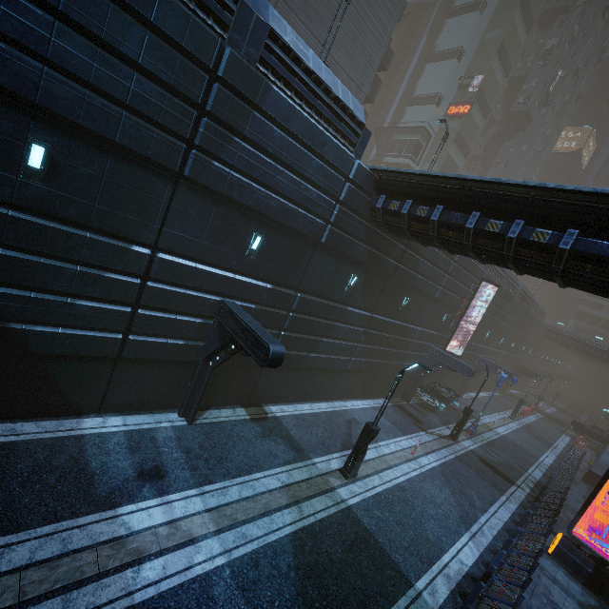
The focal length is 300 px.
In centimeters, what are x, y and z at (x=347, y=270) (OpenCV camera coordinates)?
(212, -165, 1490)

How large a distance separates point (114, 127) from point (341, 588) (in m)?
13.2

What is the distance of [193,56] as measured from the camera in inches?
308

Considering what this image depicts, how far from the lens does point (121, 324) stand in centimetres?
936

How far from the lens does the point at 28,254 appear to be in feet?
24.5

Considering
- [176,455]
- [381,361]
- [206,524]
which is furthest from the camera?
[381,361]

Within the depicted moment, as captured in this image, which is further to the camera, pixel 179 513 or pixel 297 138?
pixel 297 138

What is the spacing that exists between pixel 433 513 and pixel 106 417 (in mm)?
13251

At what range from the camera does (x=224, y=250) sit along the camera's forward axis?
1063cm

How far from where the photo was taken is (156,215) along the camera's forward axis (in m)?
8.93

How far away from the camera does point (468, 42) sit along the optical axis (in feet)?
133

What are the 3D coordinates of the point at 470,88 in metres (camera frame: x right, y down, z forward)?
(22.55, -29.26, 41.34)

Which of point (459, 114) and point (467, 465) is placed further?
point (459, 114)

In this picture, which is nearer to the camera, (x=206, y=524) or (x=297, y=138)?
(x=206, y=524)

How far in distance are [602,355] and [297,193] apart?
5429 cm

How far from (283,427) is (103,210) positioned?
10949 millimetres

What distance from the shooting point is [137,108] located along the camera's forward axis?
755 centimetres

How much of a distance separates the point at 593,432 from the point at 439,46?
2108 inches

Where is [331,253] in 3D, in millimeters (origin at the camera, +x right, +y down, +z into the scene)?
(1228, -2305, 13789)

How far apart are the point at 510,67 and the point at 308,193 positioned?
52.4m

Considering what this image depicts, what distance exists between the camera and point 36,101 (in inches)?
256

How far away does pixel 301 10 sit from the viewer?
19094mm

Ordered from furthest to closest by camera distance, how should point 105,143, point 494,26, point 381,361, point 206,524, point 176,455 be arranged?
point 494,26
point 381,361
point 176,455
point 206,524
point 105,143
